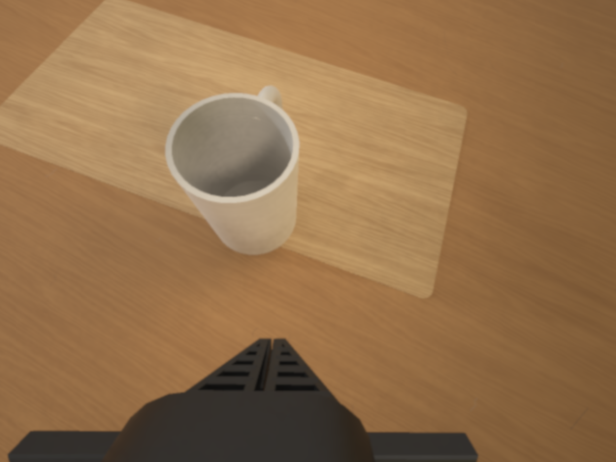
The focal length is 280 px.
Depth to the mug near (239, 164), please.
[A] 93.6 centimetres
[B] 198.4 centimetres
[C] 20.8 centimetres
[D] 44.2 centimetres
[C]
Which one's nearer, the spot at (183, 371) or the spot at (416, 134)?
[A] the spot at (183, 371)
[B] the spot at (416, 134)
[A]
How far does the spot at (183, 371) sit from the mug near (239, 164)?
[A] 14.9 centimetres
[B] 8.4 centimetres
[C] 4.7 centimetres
[A]
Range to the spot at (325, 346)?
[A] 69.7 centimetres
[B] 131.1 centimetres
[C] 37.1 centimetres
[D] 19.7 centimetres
[D]
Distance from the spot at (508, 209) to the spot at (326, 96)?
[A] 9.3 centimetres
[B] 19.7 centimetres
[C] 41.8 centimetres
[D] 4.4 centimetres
[B]
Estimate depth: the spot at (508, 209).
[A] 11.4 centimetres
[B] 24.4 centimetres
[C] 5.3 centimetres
[B]
